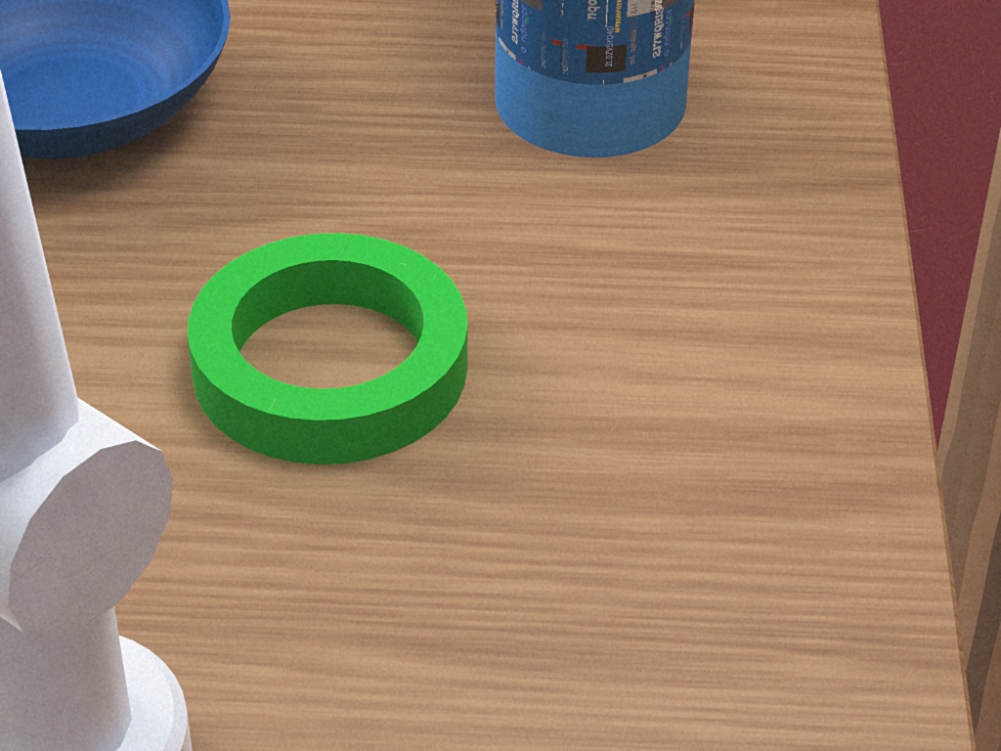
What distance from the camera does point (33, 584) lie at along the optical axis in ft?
2.16

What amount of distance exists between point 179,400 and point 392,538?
114 millimetres

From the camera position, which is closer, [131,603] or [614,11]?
[131,603]

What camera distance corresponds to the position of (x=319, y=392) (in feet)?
2.93

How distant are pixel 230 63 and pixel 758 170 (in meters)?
0.25

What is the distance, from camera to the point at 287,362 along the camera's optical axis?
0.94 meters

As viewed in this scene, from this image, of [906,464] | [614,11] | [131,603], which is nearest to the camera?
[131,603]

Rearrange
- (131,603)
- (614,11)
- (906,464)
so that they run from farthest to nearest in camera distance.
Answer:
(614,11) → (906,464) → (131,603)

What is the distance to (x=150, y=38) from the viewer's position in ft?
3.55

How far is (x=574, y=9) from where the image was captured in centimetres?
98.7

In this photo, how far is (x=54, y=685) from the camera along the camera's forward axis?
71.5 centimetres

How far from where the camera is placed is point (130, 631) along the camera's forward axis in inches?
32.91

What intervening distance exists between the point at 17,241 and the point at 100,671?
0.576ft

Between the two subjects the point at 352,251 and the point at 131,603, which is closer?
the point at 131,603

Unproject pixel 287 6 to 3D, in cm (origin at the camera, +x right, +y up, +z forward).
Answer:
(-10.2, 17.8, 112.3)

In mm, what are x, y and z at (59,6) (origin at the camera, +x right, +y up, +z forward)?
(-207, 173, 1093)

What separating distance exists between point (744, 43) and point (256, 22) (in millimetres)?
232

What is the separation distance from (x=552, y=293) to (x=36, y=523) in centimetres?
36.7

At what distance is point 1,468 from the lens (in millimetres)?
647

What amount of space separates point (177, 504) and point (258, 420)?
44 millimetres

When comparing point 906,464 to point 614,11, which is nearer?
point 906,464

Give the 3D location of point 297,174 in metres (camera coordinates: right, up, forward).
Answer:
(-0.089, 0.089, 1.028)

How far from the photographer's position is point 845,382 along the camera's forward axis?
93.4cm
